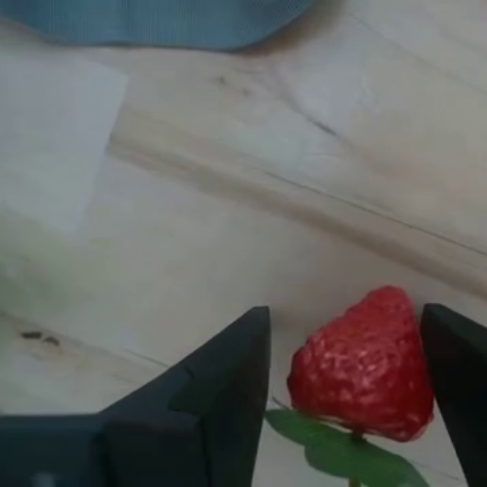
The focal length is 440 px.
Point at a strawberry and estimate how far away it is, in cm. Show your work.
Location: (360, 384)
Opposite edges: (288, 387), (424, 357)
Apparent size = √((424 − 288)² + (387 − 357)²) = 139 px
True size ≈ 3.1 cm
Depth = focal length × true size ÷ apparent size = 440 × 3.1 ÷ 139 = 9.8 cm
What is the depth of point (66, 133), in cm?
11.2
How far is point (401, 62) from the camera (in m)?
0.106
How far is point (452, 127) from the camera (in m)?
0.107
